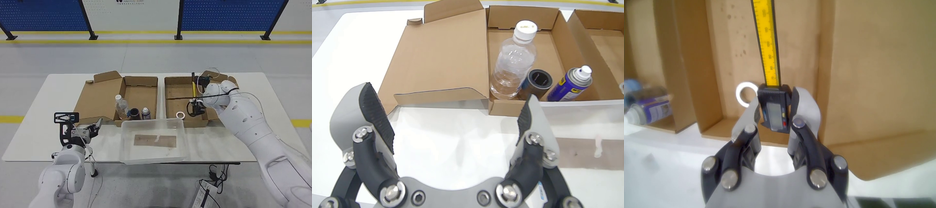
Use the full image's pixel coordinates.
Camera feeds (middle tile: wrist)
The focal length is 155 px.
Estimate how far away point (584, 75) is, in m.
0.263
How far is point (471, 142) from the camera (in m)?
0.320
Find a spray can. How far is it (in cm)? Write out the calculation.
Position in the image: (569, 85)
Opposite edges: (562, 77), (579, 94)
Size in pixels = √((579 - 562)² + (94 - 77)²) = 24 px
True size ≈ 4.6 cm
Depth = focal length · true size / size in pixels = 155 · 4.6 / 24 = 29.7 cm
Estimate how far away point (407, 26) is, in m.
0.522
